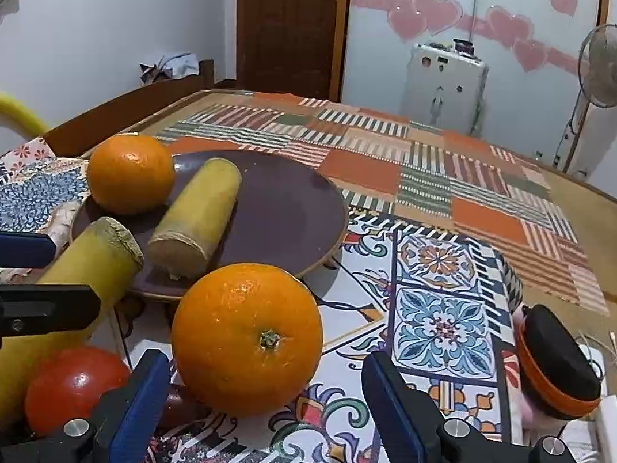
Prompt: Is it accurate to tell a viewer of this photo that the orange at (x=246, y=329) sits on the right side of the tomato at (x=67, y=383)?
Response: Yes.

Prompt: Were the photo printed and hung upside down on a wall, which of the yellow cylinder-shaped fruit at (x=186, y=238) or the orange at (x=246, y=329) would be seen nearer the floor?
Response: The yellow cylinder-shaped fruit.

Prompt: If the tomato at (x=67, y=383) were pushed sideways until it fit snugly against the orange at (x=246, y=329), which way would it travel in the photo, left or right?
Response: Right.

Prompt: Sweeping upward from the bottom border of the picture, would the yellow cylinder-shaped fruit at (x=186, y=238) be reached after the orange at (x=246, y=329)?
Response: Yes.

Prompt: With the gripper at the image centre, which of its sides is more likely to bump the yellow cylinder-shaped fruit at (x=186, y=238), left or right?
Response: Left.

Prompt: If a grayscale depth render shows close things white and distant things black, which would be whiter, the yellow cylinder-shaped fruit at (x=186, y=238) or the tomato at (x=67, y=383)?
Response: The tomato.

